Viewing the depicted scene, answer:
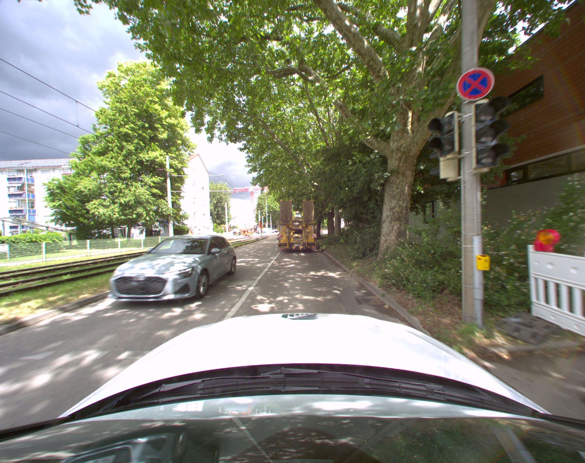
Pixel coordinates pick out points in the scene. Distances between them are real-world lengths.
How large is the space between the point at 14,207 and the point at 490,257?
6662 centimetres

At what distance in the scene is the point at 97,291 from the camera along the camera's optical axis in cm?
503

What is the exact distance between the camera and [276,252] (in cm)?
1494

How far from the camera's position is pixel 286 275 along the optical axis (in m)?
7.26

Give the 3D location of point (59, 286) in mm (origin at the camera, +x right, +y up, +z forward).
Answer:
(-6946, -1624, 6410)

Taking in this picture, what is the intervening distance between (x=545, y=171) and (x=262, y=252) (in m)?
15.3

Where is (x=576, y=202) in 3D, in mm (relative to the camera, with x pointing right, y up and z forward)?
(9346, 902, 7304)

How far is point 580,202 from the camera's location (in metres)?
7.20

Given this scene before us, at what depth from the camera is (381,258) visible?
6.57m

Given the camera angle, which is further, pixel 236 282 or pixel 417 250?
pixel 236 282

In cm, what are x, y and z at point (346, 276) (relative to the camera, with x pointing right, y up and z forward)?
(159, -145, 702)

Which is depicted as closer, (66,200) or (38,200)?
(66,200)

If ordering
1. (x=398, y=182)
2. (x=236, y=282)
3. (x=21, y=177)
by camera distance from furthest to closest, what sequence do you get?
(x=21, y=177) > (x=398, y=182) > (x=236, y=282)

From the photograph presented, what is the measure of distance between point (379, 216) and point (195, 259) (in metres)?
6.03

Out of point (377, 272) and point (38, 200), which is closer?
point (377, 272)

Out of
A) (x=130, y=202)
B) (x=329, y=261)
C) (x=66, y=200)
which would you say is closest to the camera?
(x=329, y=261)

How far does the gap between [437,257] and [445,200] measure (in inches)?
155

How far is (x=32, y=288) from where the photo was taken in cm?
639

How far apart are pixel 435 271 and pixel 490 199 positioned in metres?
9.37

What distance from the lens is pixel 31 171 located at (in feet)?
131

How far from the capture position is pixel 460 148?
3.18 metres

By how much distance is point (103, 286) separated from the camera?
5.52 metres

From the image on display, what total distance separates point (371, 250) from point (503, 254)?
188 inches
